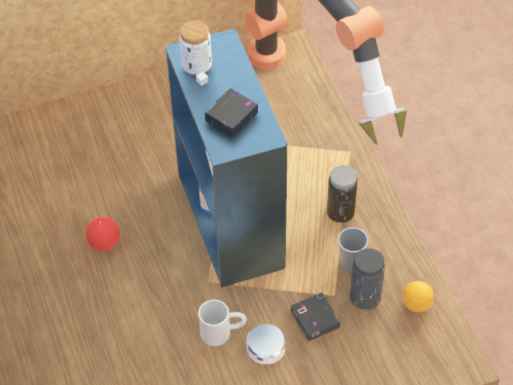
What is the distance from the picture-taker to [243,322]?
2679mm

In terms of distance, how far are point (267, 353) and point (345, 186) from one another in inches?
16.38

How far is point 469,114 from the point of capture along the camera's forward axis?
393.7cm

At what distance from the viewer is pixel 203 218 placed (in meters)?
2.883

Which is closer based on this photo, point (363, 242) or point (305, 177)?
point (363, 242)

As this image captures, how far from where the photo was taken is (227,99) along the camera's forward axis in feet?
8.150

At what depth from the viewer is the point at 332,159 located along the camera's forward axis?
9.823ft

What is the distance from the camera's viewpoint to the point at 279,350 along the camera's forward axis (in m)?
2.645

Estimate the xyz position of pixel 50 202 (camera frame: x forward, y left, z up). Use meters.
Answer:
(2.927, 0.485, -0.024)

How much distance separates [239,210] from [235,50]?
0.338 metres

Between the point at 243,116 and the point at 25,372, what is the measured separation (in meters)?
0.741

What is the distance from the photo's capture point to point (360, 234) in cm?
276.3

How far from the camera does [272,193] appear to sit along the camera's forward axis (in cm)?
256.0

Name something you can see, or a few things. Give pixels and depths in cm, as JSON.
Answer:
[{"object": "box", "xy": [231, 112], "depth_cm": 246.4}, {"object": "can", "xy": [266, 344], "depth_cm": 265.3}]

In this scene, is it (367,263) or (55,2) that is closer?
(367,263)

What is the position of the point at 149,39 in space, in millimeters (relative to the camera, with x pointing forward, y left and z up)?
(3140, 271, 387)

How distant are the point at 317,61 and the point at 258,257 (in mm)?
675

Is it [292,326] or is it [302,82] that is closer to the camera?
[292,326]
